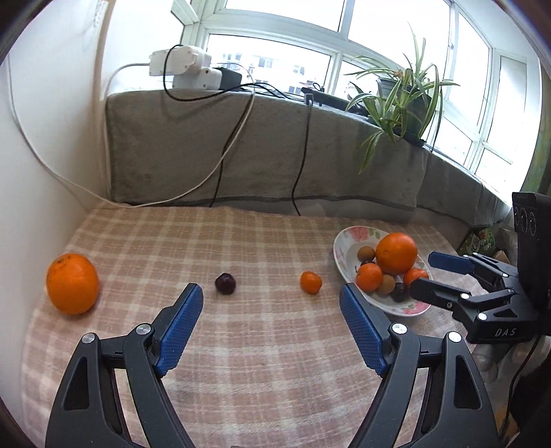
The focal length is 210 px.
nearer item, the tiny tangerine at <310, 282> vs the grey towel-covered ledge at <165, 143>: The tiny tangerine.
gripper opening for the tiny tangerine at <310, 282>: 2.9cm.
